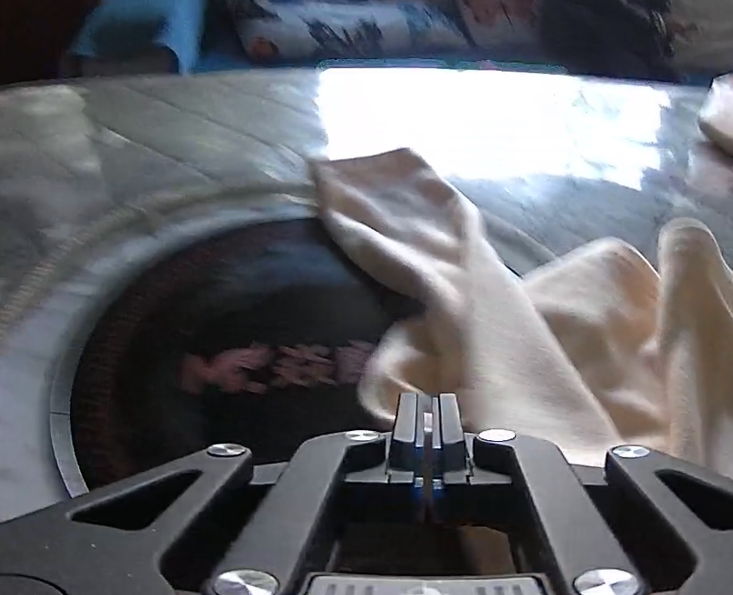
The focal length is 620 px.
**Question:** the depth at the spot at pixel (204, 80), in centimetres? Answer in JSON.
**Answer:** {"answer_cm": 49.5}

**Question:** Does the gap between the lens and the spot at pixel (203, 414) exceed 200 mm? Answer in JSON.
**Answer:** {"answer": true}

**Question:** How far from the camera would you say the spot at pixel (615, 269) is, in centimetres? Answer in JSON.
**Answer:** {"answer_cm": 29.0}

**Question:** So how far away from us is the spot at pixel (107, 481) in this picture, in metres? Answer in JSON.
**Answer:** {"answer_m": 0.216}

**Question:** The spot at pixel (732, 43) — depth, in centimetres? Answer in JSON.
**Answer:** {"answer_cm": 165.8}

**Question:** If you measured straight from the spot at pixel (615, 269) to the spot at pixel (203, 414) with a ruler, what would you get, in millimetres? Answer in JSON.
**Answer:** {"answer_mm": 205}

